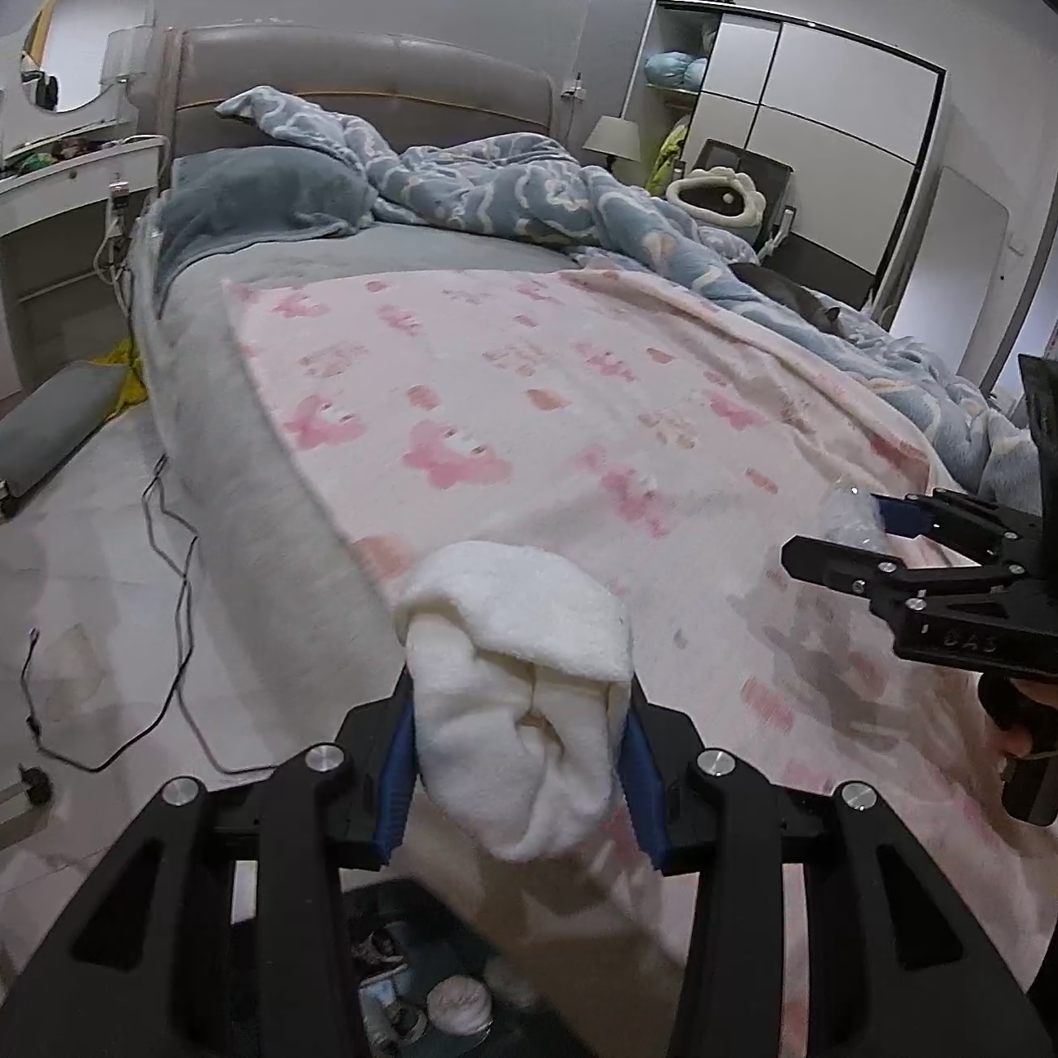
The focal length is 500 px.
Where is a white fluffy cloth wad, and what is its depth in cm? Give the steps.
Pixel: (523, 698)
Opposite edges: (414, 713), (630, 682)
Span in the image = √((630 − 414)² + (713 − 682)²) = 218 px
Real span ≈ 4.2 cm
Depth = focal length × real span / span in the image = 500 × 4.2 / 218 = 9.6 cm
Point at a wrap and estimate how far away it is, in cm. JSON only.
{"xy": [850, 520], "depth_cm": 19.2}
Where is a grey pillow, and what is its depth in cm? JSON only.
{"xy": [258, 201], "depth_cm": 63.1}
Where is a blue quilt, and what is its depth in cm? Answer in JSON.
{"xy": [523, 194], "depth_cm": 76.3}
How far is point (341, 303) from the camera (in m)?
0.43
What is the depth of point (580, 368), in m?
0.41
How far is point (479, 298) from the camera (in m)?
0.50
